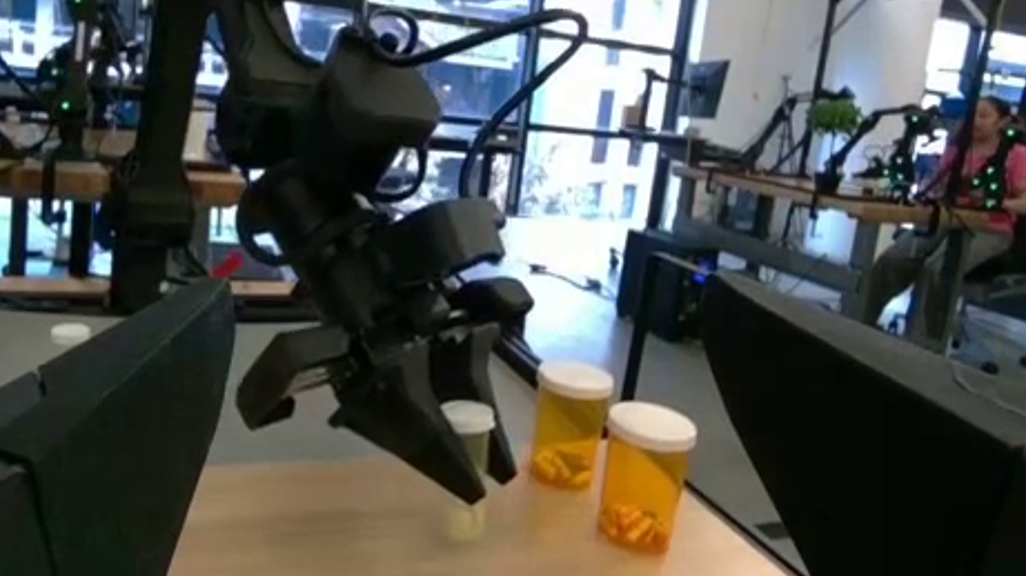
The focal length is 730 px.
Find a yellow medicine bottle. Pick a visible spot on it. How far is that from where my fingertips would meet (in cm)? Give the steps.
Where the fingertips would meet: pixel (488, 318), depth ~ 10.9 cm
Yellow medicine bottle: pixel (577, 385), depth ~ 43.0 cm
Ahead = object depth - fingertip depth = 43.0 - 10.9 = 32.1 cm
Right of the fingertips ~ 8.4 cm
Down from the fingertips ~ 9.5 cm
Total distance = sqrt(ahead**2 + right**2 + down**2) = sqrt(32.1**2 + 8.4**2 + 9.5**2) = 34.5 cm
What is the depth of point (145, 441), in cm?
7.6
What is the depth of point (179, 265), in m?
0.727
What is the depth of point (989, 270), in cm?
340.9
